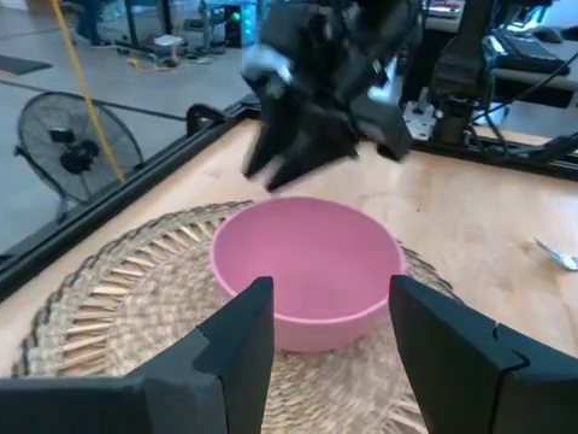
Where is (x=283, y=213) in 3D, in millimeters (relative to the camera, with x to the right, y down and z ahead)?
(-5, -3, 362)

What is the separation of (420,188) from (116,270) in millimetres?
402

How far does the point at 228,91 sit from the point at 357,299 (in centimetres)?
345.8

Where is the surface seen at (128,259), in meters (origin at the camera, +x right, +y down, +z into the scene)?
(-0.161, 0.043, 0.392)

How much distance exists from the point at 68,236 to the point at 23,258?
45 mm

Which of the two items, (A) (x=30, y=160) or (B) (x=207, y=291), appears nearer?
(B) (x=207, y=291)

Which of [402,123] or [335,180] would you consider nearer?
[402,123]

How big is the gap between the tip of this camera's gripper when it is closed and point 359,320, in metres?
0.15

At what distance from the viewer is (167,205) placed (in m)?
0.48

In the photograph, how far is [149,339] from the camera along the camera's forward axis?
315mm

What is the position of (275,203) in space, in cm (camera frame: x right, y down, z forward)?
(-1.2, -1.3, 35.6)

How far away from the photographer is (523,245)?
45.2cm

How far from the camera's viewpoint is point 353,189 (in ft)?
1.76

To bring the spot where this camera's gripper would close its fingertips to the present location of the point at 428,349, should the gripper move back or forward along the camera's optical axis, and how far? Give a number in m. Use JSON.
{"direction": "back", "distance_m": 0.028}

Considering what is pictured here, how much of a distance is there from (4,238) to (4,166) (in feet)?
2.39

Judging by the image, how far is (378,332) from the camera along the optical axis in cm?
33.1

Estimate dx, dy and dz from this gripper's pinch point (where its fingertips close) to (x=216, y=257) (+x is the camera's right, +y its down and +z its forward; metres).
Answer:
(-0.067, 0.011, 0.189)

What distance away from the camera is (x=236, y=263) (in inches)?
13.10

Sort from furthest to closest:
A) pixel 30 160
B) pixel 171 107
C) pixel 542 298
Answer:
1. pixel 171 107
2. pixel 30 160
3. pixel 542 298

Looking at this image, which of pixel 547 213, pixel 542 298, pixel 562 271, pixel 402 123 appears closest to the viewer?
pixel 402 123

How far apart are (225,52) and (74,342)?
4.87 m

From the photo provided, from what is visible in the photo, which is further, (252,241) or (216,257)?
(252,241)

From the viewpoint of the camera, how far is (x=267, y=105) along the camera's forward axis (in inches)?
13.57

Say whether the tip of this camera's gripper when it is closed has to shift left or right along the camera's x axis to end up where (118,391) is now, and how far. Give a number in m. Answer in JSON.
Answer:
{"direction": "left", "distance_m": 0.027}

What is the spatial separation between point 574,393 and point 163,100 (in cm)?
350.4

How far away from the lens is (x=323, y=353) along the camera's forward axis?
310mm

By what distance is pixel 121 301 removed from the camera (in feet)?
1.14
